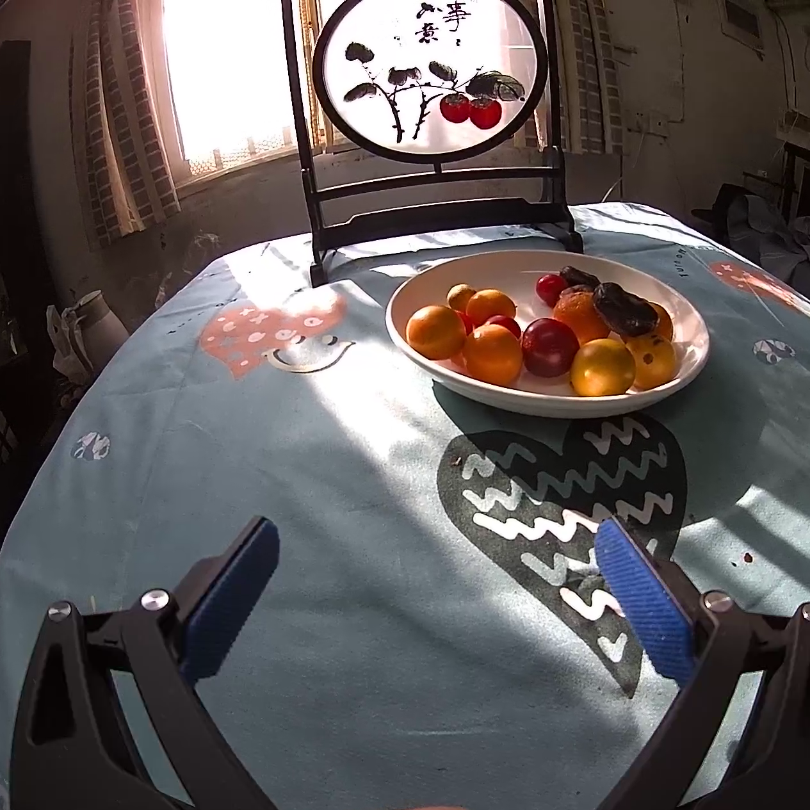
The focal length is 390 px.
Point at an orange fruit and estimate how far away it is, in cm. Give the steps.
Location: (437, 333)
Opposite edges: (412, 315), (461, 348)
Size in pixels = sqrt((461 - 412)^2 + (348 - 315)^2) = 59 px
True size: about 3.7 cm
Distance = focal length * true size / size in pixels = 390 * 3.7 / 59 = 24.5 cm
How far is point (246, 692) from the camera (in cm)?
12.2
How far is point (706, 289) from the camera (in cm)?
35.4
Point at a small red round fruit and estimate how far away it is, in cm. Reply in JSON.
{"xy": [486, 111], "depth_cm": 40.1}
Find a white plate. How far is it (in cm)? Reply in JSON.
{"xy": [511, 273], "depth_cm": 38.1}
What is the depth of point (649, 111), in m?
0.877
